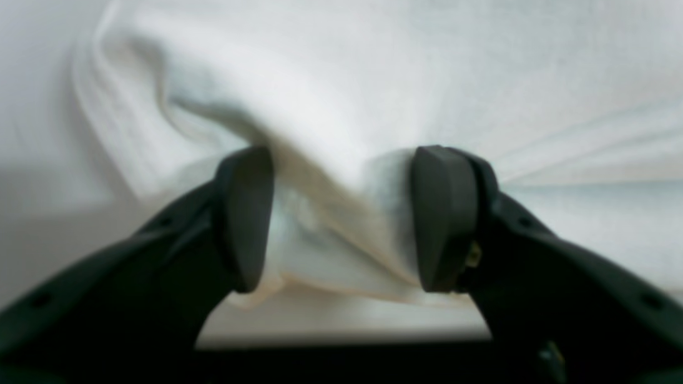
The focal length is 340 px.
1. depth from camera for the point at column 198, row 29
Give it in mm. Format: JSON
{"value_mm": 119}
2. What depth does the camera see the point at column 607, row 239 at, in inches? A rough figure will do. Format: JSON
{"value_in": 4}
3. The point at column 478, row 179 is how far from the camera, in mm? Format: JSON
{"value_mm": 81}
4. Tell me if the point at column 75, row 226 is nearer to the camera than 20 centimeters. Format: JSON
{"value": true}
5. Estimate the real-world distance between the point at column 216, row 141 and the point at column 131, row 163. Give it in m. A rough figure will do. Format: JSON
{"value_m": 0.03}
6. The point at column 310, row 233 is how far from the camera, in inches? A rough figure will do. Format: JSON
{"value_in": 5}
